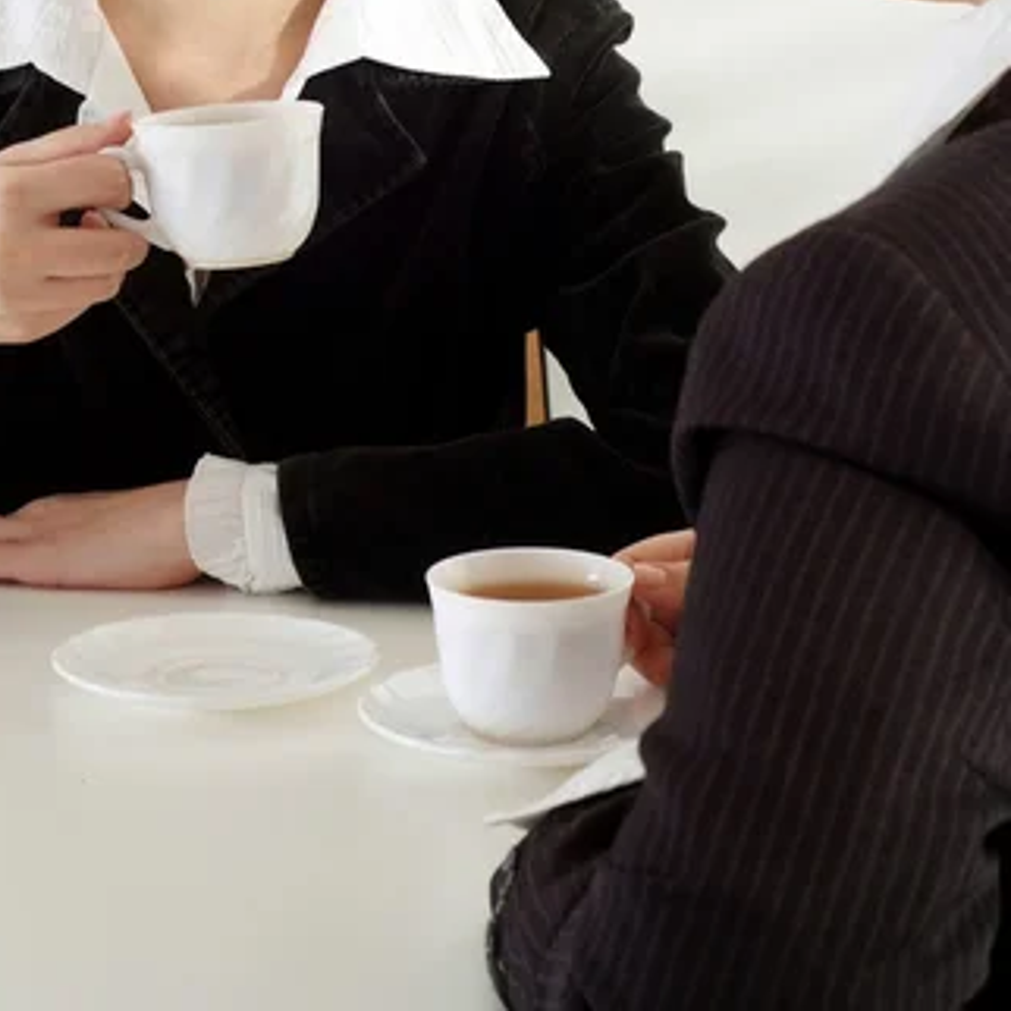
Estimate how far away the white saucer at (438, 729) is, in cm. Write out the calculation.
Edge pixels: (359, 711), (654, 717)
Actual size: about 12.8 cm
Size in the image = sqrt((654 - 359)^2 + (717 - 711)^2) = 295 px
Focal length: about 4060 px
Depth = focal length * actual size / size in the image = 4060 * 12.8 / 295 = 176.2 cm
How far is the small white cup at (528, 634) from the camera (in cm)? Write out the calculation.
Edge pixels: (425, 580), (632, 580)
Actual size: about 8.7 cm
Size in the image = 632 - 425 = 207 px
Depth = focal length * actual size / size in the image = 4060 * 8.7 / 207 = 170.6 cm
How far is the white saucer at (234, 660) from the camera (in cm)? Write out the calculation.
Edge pixels: (51, 660), (377, 660)
Actual size: about 15.0 cm
Size in the image = 377 - 51 = 326 px
Depth = focal length * actual size / size in the image = 4060 * 15.0 / 326 = 186.8 cm
